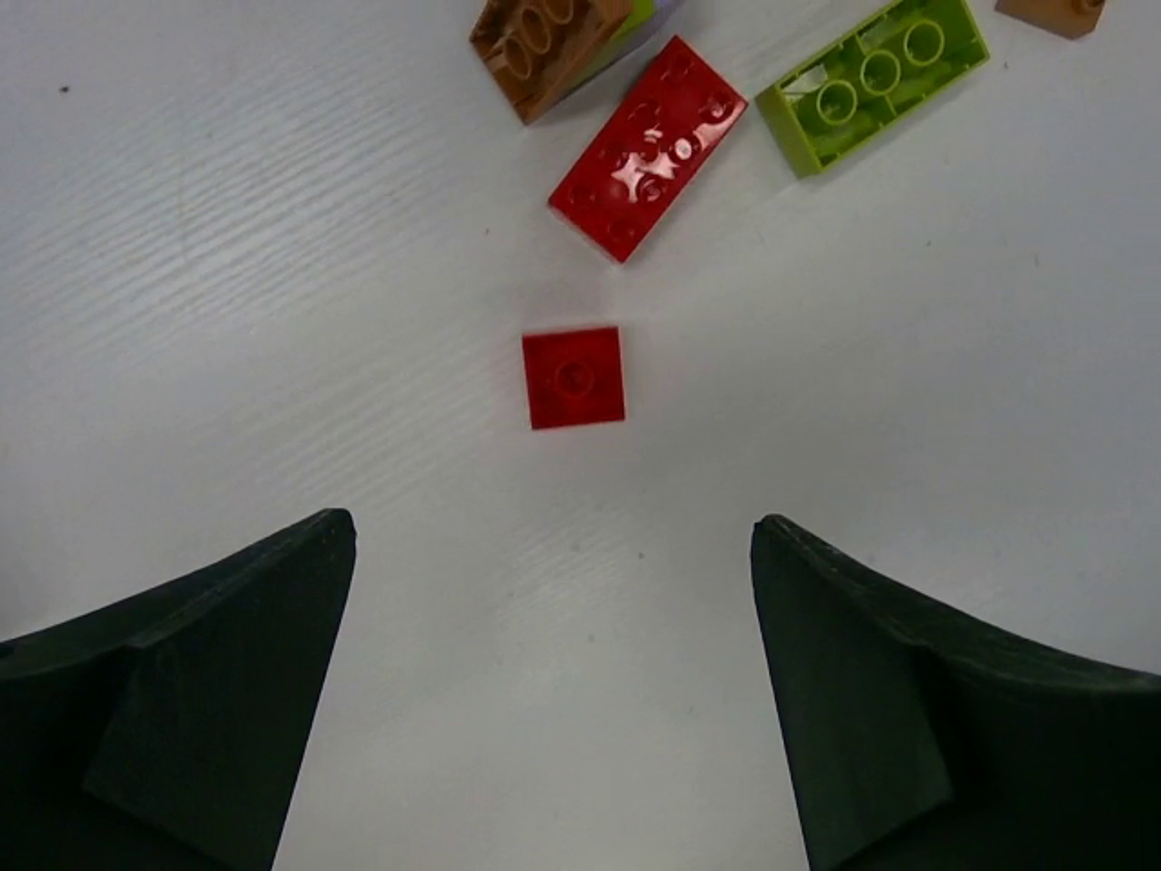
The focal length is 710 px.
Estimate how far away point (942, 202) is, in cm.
24.9
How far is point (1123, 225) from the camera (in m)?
0.257
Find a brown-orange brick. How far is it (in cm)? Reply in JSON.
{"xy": [545, 40], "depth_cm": 20.0}
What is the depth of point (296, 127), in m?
0.225
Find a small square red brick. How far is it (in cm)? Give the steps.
Location: (574, 374)
Edges: (569, 330), (578, 424)
Apparent span = √((578 - 569)² + (424 - 330)²) = 94 px
Physical span ≈ 3.1 cm
Distance from the camera = focal length · physical span / apparent span = 710 · 3.1 / 94 = 23.4 cm
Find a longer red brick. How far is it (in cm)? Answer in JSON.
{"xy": [646, 149], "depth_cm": 21.9}
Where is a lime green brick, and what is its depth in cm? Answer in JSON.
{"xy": [878, 82], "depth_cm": 22.3}
